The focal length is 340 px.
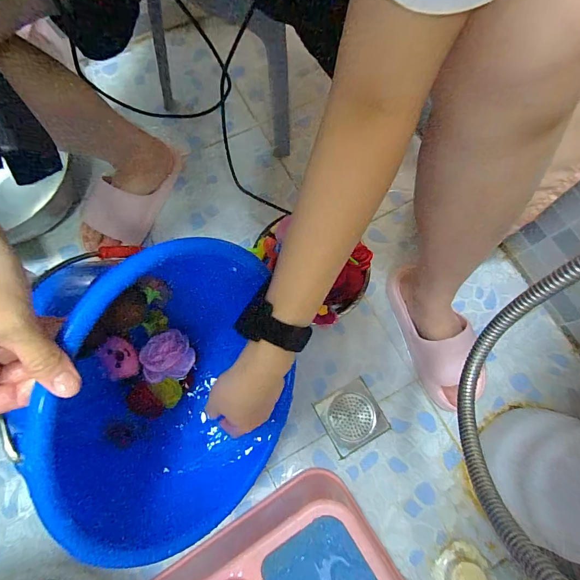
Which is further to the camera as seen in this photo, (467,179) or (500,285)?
(500,285)

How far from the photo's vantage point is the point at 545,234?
1.887ft

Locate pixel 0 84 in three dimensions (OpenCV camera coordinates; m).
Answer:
(-0.179, -0.126, 0.220)

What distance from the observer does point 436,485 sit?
0.54 meters

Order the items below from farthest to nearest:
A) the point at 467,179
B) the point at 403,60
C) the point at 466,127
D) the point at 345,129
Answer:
1. the point at 467,179
2. the point at 466,127
3. the point at 345,129
4. the point at 403,60

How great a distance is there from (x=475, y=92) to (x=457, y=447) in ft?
1.73

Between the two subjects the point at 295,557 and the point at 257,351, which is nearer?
the point at 257,351

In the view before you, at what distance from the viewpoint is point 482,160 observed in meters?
0.29

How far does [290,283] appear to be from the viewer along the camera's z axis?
28.5 centimetres

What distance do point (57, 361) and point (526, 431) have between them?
2.127 ft

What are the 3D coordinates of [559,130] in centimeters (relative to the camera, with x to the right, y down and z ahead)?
(20.1, -11.8, 26.0)

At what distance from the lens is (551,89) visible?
23.5 cm

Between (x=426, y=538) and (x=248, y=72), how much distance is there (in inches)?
35.58

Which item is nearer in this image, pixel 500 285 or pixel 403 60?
pixel 403 60

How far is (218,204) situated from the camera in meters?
0.68

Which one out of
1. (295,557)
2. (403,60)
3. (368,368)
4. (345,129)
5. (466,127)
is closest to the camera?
(403,60)

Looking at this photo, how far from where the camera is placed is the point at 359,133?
0.814ft

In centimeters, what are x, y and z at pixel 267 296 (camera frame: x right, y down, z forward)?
(-1.9, 0.6, 29.9)

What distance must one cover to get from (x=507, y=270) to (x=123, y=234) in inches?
27.75

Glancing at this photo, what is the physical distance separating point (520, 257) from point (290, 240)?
0.55m

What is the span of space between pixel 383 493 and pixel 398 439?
8.8 centimetres

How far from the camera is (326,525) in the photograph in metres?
0.41

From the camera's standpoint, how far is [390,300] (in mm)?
629
